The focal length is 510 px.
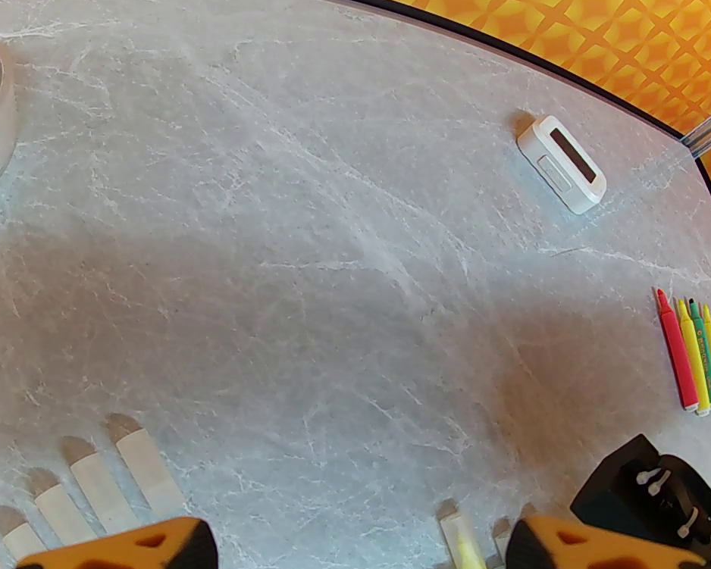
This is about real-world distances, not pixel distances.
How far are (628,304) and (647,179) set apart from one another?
0.753 feet

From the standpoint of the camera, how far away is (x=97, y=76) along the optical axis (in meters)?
0.262

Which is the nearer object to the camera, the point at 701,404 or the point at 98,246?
the point at 98,246

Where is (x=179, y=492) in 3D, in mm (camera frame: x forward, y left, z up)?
(199, 76, -91)

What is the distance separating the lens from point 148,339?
221mm

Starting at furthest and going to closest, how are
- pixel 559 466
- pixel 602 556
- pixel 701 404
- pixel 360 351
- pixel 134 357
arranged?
pixel 701 404
pixel 559 466
pixel 360 351
pixel 134 357
pixel 602 556

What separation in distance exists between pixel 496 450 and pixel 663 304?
0.266m

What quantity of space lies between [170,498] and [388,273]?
17.3 cm

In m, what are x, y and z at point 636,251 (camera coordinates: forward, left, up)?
(0.446, -0.277, 0.032)

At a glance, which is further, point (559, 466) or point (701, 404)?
point (701, 404)

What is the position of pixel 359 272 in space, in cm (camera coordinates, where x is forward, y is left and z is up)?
(28.9, -0.3, 0.7)

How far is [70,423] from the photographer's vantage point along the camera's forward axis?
0.620ft

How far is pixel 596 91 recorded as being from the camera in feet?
1.950

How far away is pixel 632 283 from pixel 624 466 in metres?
0.276

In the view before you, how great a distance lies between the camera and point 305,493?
8.82 inches

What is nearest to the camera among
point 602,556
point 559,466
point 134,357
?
point 602,556

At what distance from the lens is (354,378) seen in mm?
260

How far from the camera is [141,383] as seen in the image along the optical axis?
0.694 ft

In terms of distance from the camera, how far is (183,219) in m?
0.253

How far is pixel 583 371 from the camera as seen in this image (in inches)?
13.40

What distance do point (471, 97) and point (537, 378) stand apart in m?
0.246

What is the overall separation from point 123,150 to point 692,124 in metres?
0.872

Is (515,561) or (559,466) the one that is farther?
(559,466)
